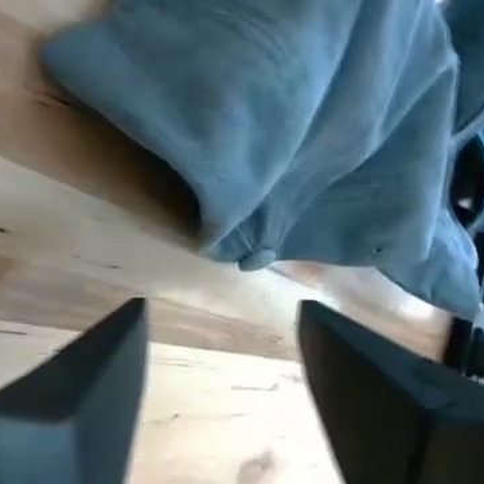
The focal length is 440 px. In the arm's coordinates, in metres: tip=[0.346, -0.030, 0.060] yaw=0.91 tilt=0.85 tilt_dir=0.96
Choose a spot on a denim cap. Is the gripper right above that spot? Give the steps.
Denim cap: pixel (288, 98)
Going straight down, the gripper lands at: (88, 267)
Offset right in the image ≈ 0.037 m
Offset up in the image ≈ 0.053 m
Image right, in the arm's axes = (cos(yaw), sin(yaw)) = (cos(0.91), sin(0.91)) = (0.614, 0.790)
Image up, in the arm's axes = (-sin(yaw), cos(yaw)) = (-0.790, 0.614)
Move = offset right * image right + offset up * image up = 0.037 * (0.614, 0.790) + 0.053 * (-0.790, 0.614) = (-0.019, 0.062) m
Goal = tip + move = (0.346, -0.030) + (-0.019, 0.062) = (0.327, 0.032) m
Length of the move = sqrt((-0.019)^2 + 0.062^2) = 0.065 m
Lined up (within 0.02 m)? 0.065 >= 0.02, so no
